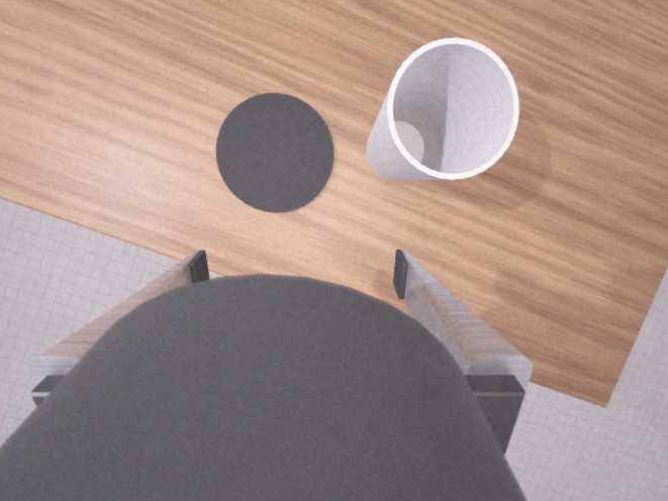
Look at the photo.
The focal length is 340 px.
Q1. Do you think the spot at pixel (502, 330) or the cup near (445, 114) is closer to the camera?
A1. the cup near (445, 114)

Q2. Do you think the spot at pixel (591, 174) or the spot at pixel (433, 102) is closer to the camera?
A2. the spot at pixel (433, 102)

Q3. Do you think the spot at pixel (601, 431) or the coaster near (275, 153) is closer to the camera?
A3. the coaster near (275, 153)

